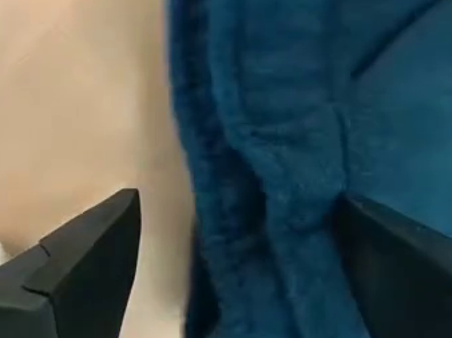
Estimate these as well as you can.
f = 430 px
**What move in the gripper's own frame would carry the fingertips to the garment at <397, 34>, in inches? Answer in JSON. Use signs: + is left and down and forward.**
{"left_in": -2.0, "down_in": -1.6, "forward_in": 1.6}

